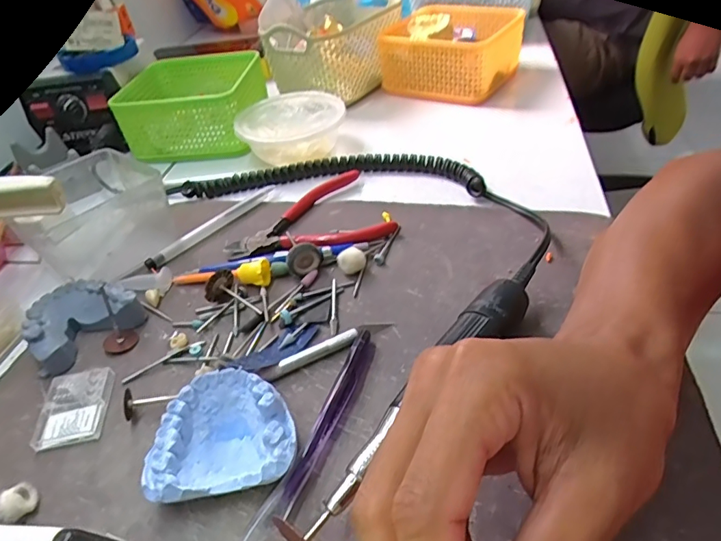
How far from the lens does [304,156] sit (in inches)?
17.62

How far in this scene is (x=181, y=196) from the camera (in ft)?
1.438

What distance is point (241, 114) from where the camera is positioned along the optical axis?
1.557 ft

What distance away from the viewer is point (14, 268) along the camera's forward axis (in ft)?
1.301

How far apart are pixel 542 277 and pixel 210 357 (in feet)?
0.704

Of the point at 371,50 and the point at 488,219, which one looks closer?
the point at 488,219

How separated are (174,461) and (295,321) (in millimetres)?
112

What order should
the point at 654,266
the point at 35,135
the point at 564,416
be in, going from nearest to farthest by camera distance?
the point at 564,416
the point at 654,266
the point at 35,135

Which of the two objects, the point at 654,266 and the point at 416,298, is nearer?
the point at 654,266

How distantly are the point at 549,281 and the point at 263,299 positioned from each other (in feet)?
0.611

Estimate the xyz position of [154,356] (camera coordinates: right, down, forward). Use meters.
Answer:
(-0.126, 0.053, 0.303)

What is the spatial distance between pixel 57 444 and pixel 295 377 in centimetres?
12.8

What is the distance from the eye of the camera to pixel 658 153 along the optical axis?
1623 mm

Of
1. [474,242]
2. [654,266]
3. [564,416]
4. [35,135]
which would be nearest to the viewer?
[564,416]

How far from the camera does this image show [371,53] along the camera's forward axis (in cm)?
54.3

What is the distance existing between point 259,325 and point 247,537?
126 mm

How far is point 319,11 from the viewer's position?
0.611 m

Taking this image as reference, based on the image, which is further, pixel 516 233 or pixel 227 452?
pixel 516 233

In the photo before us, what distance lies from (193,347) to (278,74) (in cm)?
36.2

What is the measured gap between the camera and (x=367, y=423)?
0.254 metres

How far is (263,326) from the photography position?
12.16 inches

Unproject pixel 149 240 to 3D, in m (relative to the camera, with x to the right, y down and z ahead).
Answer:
(-0.165, -0.023, 0.387)

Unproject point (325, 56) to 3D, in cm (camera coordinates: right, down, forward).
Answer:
(-3.5, -21.9, 50.7)
